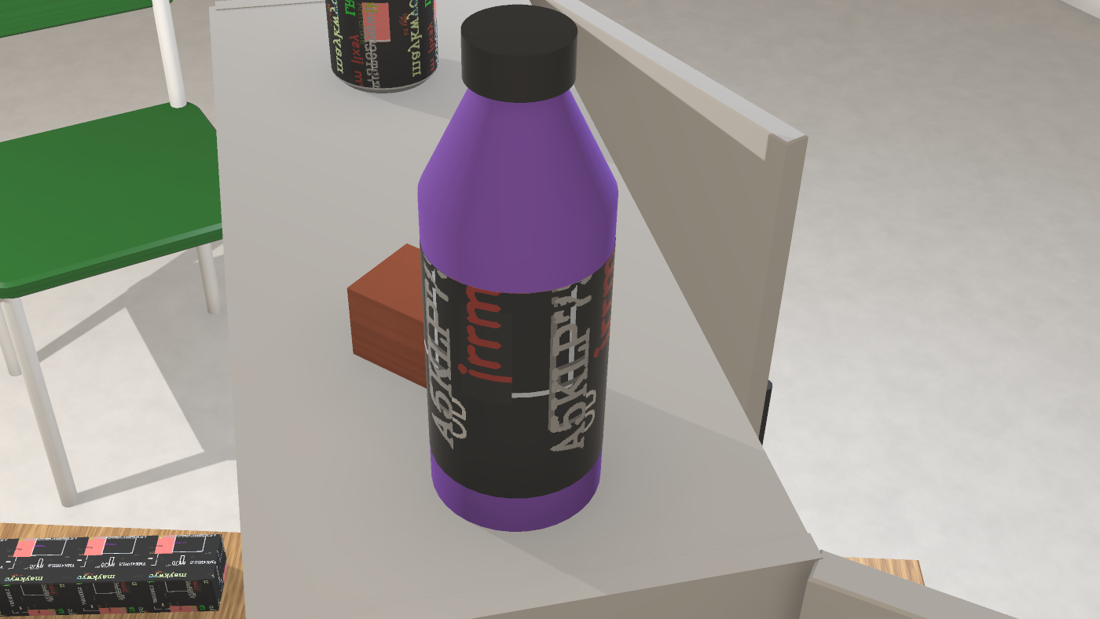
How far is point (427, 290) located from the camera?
1.195ft

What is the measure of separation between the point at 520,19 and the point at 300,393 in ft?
0.582

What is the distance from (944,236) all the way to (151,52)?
6.840 feet

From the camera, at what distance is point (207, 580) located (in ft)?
3.240

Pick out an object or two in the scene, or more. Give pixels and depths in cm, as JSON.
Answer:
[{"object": "bottle", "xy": [517, 280], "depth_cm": 34.2}]

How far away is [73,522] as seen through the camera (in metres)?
2.092

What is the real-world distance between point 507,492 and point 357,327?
0.331 ft

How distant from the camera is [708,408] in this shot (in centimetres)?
45.0

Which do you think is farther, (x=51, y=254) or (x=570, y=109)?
(x=51, y=254)

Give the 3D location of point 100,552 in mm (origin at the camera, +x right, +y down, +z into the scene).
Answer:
(-353, 191, 1006)

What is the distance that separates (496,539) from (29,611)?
0.733 meters

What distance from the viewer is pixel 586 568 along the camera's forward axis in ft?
1.284

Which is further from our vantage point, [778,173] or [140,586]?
[140,586]

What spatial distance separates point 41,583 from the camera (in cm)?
98.1

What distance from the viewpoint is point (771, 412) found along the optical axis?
2341mm

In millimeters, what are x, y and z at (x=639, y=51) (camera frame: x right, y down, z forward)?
(46, -134, 668)

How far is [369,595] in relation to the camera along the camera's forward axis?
382mm

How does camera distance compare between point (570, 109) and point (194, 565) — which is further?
point (194, 565)
